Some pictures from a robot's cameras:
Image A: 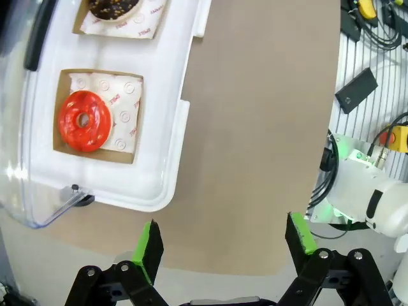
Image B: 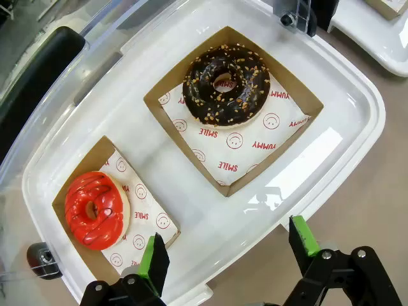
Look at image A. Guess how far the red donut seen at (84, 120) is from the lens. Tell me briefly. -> Roughly 324 mm from the viewpoint.
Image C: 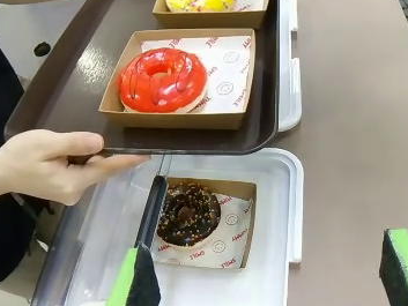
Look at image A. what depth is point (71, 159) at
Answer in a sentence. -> It's about 340 mm away.
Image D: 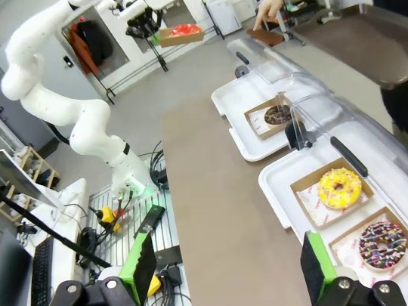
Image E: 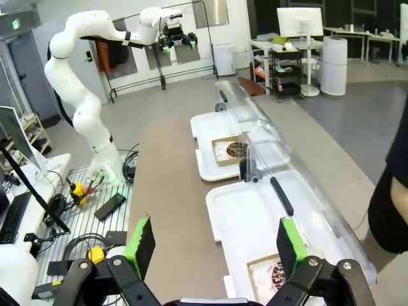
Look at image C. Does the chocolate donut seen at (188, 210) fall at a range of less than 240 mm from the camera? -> no
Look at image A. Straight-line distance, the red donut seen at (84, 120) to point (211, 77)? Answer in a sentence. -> It's about 209 mm.
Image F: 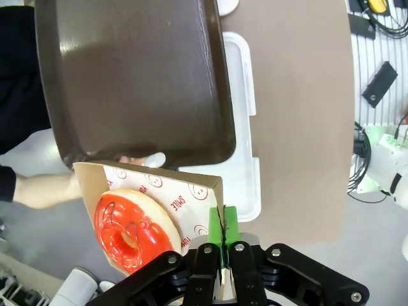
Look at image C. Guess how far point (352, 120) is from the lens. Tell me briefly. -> Somewhere near 662 mm.
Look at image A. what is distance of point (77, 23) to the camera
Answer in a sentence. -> I'd say 285 mm.
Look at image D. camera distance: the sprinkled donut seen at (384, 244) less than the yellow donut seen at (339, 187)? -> yes
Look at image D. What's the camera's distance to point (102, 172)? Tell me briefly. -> Maybe 2775 mm.
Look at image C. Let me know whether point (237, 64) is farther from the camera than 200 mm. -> yes
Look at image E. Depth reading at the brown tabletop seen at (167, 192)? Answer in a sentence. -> I'd say 745 mm.
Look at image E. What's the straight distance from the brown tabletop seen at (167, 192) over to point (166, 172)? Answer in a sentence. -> That's roughly 104 mm.
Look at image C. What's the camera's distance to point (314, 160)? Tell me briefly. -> Looks like 623 mm.
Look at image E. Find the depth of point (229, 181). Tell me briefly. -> Roughly 731 mm.
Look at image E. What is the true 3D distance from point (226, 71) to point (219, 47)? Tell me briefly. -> Close to 479 mm.
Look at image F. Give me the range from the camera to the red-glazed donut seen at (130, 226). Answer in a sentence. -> The depth is 155 mm.
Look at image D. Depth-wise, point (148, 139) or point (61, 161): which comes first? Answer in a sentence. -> Point (148, 139) is closest.
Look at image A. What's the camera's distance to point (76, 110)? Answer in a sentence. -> That's 308 mm.
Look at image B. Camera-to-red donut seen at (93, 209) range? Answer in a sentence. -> It's 255 mm away.
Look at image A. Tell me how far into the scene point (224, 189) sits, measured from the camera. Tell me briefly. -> Estimated at 380 mm.
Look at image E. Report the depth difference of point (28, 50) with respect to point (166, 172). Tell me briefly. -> About 2191 mm further away.
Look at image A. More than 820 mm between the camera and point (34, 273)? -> yes
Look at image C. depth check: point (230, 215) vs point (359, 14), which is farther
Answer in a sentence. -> Point (359, 14) is the more distant one.
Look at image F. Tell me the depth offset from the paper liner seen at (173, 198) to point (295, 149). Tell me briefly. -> Close to 356 mm.
